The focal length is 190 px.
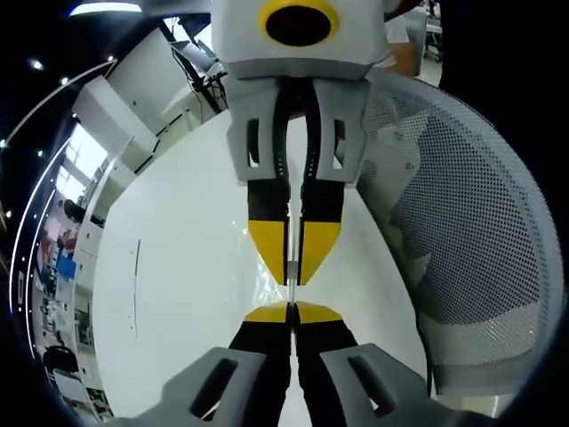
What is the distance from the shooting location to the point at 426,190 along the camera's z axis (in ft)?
0.58

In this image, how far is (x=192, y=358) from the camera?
0.737 feet

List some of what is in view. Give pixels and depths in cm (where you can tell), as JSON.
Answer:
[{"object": "thin clear plastic zip bag", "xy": [292, 267]}, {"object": "smooth glossy white table", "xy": [178, 267], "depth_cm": 32.8}]

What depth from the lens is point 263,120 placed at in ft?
0.32

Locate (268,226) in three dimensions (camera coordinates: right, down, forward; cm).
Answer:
(-1.4, 0.7, 12.3)

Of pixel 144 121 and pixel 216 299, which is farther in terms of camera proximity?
pixel 144 121

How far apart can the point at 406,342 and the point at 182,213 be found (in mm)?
489

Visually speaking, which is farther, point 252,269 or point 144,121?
point 144,121

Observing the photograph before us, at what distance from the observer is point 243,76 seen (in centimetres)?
8.0

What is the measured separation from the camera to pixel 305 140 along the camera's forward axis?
36.5cm

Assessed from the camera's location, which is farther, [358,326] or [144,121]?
[144,121]

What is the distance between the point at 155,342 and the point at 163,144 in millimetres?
3631

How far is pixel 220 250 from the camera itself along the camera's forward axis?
30.9 centimetres

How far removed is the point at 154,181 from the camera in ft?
1.89

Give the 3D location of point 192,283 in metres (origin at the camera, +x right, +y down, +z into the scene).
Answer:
(-0.177, 0.124, 0.297)

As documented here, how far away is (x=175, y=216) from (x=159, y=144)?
3.66 meters

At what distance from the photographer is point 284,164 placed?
11.7cm

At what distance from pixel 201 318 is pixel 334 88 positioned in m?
0.34
